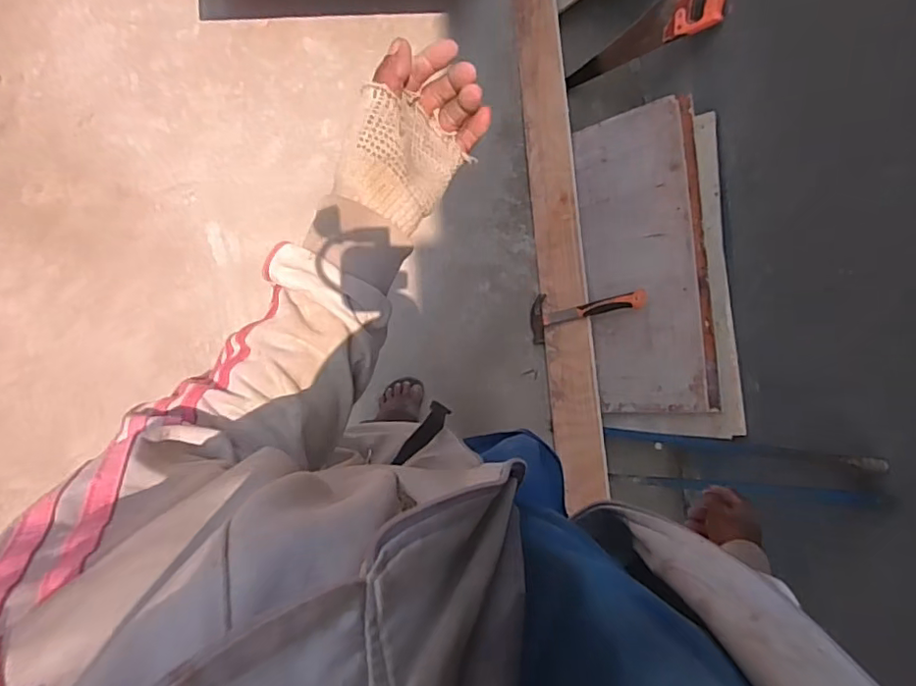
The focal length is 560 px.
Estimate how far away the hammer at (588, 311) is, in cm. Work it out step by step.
Opposite edges: (531, 332), (643, 290)
Real size parallel to the image plane ≈ 29.1 cm
Apparent size = √((643 − 531)² + (332 − 290)²) = 120 px
Depth = focal length × real size ÷ apparent size = 560 × 29.1 ÷ 120 = 135.8 cm
